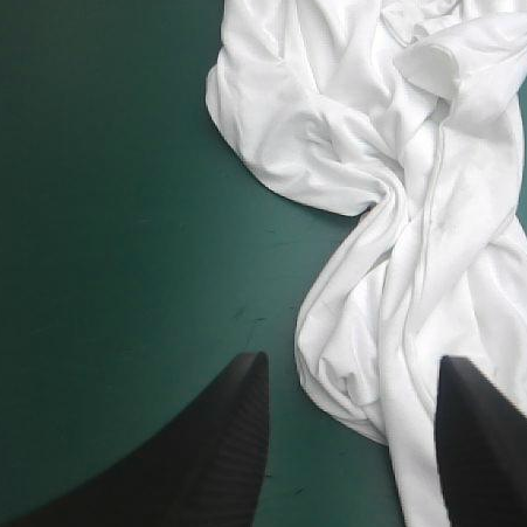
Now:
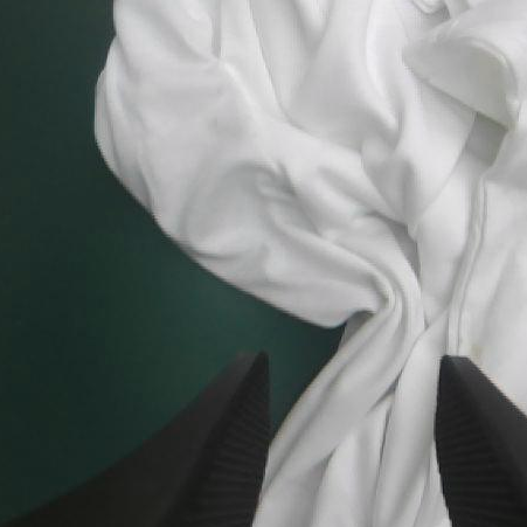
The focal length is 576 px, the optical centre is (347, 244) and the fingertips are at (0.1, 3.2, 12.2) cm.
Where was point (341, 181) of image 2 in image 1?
[357, 126]
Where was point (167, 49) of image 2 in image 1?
[255, 53]
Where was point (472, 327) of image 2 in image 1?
[438, 213]
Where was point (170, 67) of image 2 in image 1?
[256, 63]
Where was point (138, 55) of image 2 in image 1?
[237, 56]
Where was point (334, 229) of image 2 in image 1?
[351, 161]
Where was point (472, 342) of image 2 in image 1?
[438, 222]
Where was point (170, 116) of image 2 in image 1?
[255, 89]
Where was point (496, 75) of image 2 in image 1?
[446, 65]
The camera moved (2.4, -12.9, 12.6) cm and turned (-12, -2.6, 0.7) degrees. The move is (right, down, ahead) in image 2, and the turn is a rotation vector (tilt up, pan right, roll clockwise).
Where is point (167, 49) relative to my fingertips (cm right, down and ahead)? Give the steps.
Match in image 1: (255, 53)
Lens distortion: small
Corrected for the turn = (255, 53) rotated by (12, 2.6, -0.7) degrees = (271, -90)
Disparity in y = -90 - 49 = -139 px
Pixels from centre = -90 - 244 = -334 px
Depth = (focal length · move down - pixels from centre · move ahead) / disparity = (576 · (-12.9) - (-334) · 12.6) / (-139) = (-7430.4 - (-4208.4)) / (-139) = -3222 / (-139) = 23.2 cm
Right of the camera = (x - centre x) · depth / focal length = (167 - 347) · 23.2 / 576 = -7.2 cm
Down from the camera = (y - centre y) · depth / focal length = (49 - 244) · 23.2 / 576 = -7.9 cm
From the fingertips = (right, down, depth) - fingertips = (-7.2, -7.9, 23.2) - (0.1, 3.2, 12.2) = (-7.3, -11.1, 11.0) cm
If I closed now, would that point be between the fingertips? no
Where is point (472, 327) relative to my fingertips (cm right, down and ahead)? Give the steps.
Match in image 1: (438, 213)
Lens distortion: small
Corrected for the turn = (438, 213) rotated by (12, 2.6, -0.7) degrees = (468, 87)
Disparity in y = 87 - 327 = -240 px
Pixels from centre = 87 - 244 = -157 px
Depth = (focal length · move down - pixels from centre · move ahead) / disparity = (576 · (-12.9) - (-157) · 12.6) / (-240) = (-7430.4 - (-1978.2)) / (-240) = -5452.2 / (-240) = 22.7 cm
Right of the camera = (x - centre x) · depth / focal length = (472 - 347) · 22.7 / 576 = 4.9 cm
Down from the camera = (y - centre y) · depth / focal length = (327 - 244) · 22.7 / 576 = 3.3 cm
From the fingertips = (right, down, depth) - fingertips = (4.9, 3.3, 22.7) - (0.1, 3.2, 12.2) = (4.8, 0.1, 10.5) cm
If I closed now, would that point be between the fingertips? no
